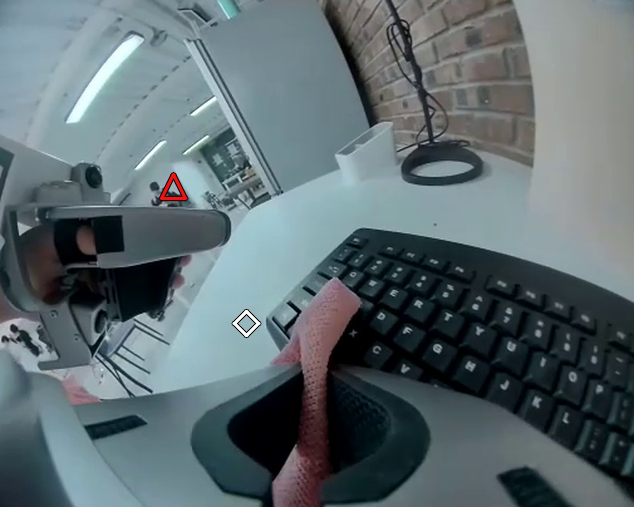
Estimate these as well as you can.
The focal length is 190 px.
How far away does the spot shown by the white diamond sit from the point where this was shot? about 19.3 centimeters
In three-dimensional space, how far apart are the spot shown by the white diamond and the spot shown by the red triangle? about 485.6 centimeters
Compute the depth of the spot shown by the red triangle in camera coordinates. about 357.6 centimeters
